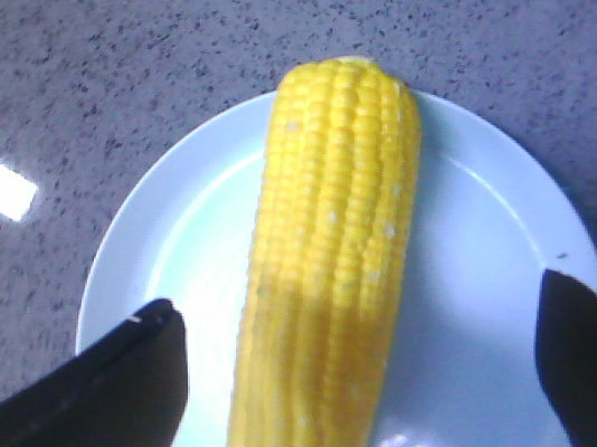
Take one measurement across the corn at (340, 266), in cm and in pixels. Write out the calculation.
True size ~ 4.7 cm
Endpoints: (251, 254), (402, 276)
Size in pixels = sqrt((402 - 251)**2 + (276 - 254)**2) = 153 px
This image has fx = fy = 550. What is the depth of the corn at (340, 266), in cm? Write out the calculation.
Depth = focal length * true size / size in pixels = 550 * 4.7 / 153 = 16.9 cm
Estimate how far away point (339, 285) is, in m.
0.160
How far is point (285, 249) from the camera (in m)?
0.163
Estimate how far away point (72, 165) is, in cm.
24.1
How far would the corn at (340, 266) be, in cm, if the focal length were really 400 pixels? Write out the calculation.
Depth = focal length * true size / size in pixels = 400 * 4.7 / 153 = 12.3 cm
